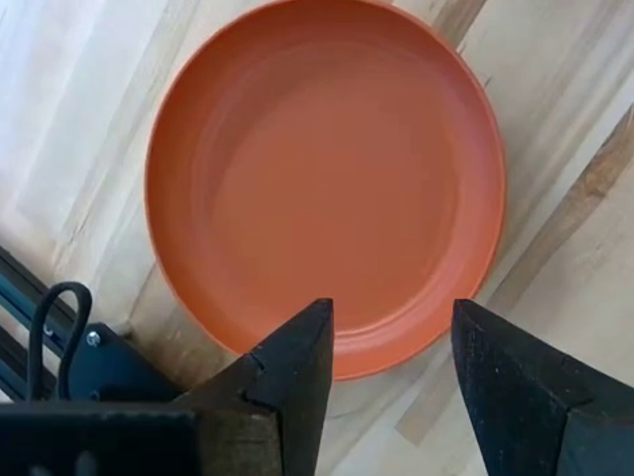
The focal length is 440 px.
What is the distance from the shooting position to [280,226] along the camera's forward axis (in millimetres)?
263

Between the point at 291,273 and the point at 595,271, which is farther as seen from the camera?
the point at 291,273

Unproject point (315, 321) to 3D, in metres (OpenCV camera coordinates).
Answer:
(0.000, 0.017, 0.091)

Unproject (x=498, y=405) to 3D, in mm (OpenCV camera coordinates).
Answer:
(33, 30, 76)

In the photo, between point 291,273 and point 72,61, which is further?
point 72,61

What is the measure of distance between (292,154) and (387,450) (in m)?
0.182

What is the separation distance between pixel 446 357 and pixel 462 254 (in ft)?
0.198

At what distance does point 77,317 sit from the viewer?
0.305 meters

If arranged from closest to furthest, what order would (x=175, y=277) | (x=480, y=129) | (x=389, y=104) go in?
1. (x=480, y=129)
2. (x=389, y=104)
3. (x=175, y=277)

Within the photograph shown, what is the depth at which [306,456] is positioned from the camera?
0.075 meters

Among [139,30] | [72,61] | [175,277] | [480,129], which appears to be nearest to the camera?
[480,129]

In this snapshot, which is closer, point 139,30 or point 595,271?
point 595,271

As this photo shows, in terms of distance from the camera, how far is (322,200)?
25.3cm

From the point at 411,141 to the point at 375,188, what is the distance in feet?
0.105

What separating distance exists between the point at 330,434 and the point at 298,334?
20.8cm

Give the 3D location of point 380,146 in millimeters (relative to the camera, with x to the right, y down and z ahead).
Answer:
(35, -50, 238)

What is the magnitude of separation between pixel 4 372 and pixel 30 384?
39 millimetres

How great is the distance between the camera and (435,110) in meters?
0.222

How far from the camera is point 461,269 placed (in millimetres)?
218

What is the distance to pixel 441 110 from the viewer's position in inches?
8.67

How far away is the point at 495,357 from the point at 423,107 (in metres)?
0.175

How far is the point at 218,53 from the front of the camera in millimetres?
246

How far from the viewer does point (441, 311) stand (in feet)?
0.720
